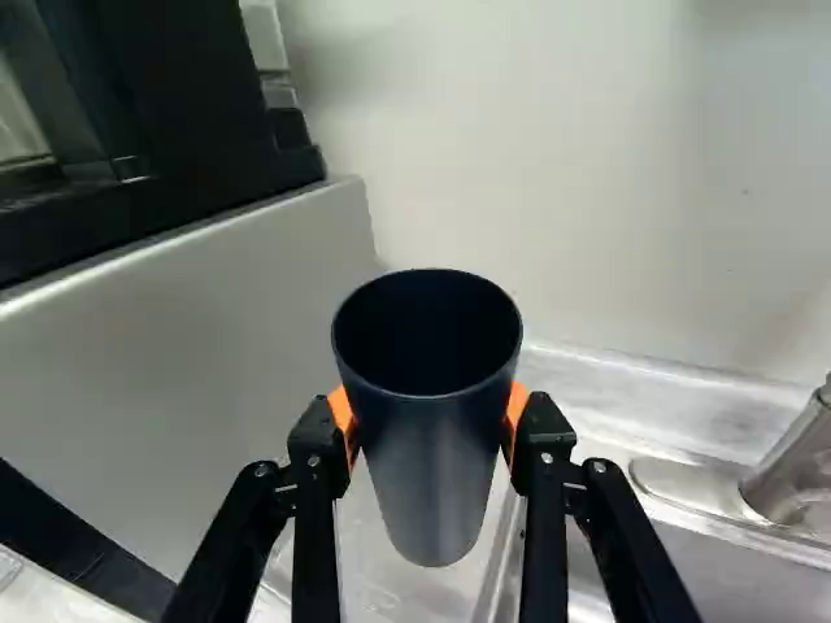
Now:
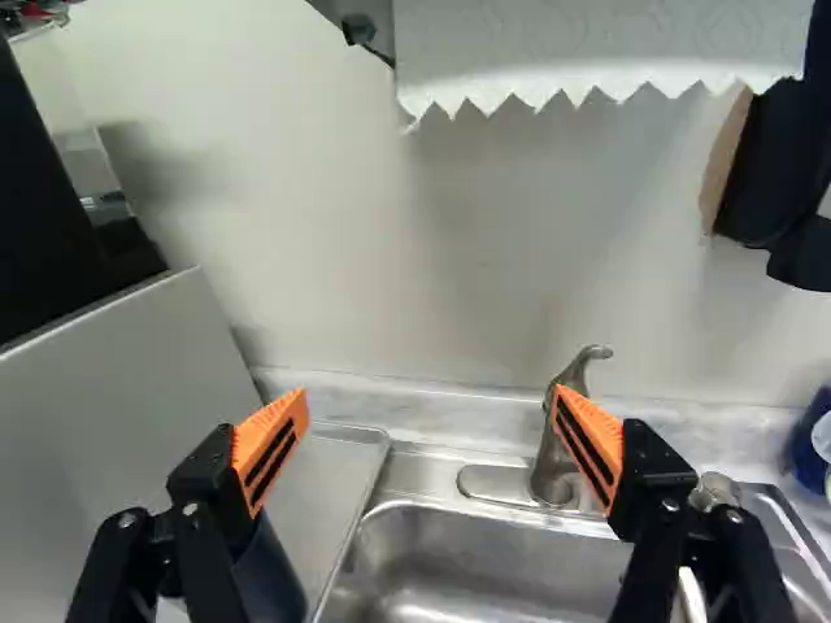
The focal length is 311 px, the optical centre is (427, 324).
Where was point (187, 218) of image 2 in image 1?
[341, 125]
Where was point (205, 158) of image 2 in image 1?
[379, 41]
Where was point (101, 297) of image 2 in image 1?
[271, 196]
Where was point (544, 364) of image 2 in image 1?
[784, 346]
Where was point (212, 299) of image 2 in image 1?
[367, 219]
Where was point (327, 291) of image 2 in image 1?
[492, 223]
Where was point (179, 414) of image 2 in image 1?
[331, 345]
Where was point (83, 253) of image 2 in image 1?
[257, 137]
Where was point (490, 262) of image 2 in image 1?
[756, 190]
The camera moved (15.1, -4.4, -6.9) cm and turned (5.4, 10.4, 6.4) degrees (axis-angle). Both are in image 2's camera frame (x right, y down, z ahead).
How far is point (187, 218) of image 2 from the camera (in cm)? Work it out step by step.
In image 1: (341, 125)
Lens distortion: small
With the camera's turn undone = (341, 125) rotated by (-5.4, -10.4, -6.4) degrees = (262, 165)
Disparity in x = 262 − 187 = 75 px
Pixels from centre = 262 − 427 = -165 px
Depth = (focal length × move right − pixels from centre × move ahead) ÷ disparity = (311 × 15.1 − (-165) × (-6.9)) ÷ 75 = (4696.1 − 1138.5) ÷ 75 = 3557.6 ÷ 75 = 47.4 cm
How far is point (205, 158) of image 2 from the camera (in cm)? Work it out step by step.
In image 1: (379, 41)
Lens distortion: small
With the camera's turn undone = (379, 41) rotated by (-5.4, -10.4, -6.4) degrees = (296, 87)
Disparity in x = 296 − 205 = 91 px
Pixels from centre = 296 − 427 = -131 px
Depth = (focal length × move right − pixels from centre × move ahead) ÷ disparity = (311 × 15.1 − (-131) × (-6.9)) ÷ 91 = (4696.1 − 903.9) ÷ 91 = 3792.2 ÷ 91 = 41.7 cm
